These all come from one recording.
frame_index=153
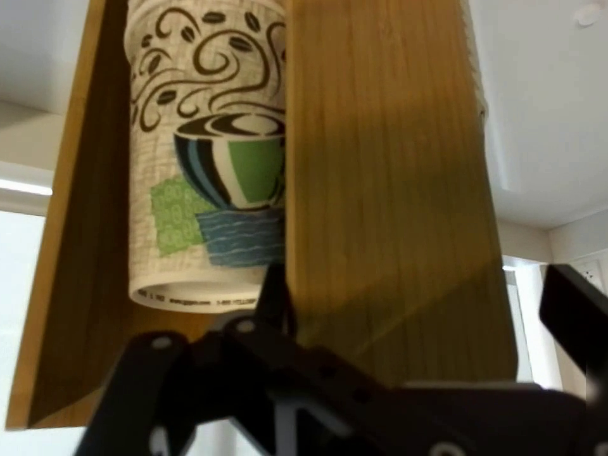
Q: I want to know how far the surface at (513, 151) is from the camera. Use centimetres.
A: Roughly 87.8 cm.
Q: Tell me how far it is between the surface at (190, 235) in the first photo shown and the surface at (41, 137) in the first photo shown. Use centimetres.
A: Roughly 73.7 cm.
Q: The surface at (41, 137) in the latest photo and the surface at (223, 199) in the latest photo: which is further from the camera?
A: The surface at (41, 137) in the latest photo.
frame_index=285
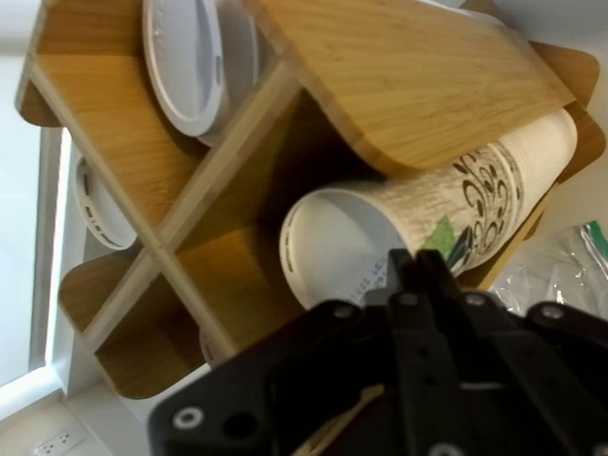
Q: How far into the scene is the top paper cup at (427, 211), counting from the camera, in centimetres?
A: Roughly 19.0 cm.
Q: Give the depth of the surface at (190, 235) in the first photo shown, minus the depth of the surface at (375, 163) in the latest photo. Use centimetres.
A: 2.7 cm.
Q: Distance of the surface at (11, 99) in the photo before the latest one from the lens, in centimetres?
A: Roughly 75.3 cm.
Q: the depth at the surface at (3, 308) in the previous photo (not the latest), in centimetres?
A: Roughly 75.9 cm.
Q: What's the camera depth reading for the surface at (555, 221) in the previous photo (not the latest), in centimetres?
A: Roughly 121.2 cm.
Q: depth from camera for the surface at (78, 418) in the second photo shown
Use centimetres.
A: Roughly 119.3 cm.
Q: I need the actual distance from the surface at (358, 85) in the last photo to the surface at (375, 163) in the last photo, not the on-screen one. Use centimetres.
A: Roughly 2.9 cm.
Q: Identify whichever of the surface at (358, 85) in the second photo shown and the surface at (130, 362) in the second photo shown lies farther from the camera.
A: The surface at (130, 362) in the second photo shown.
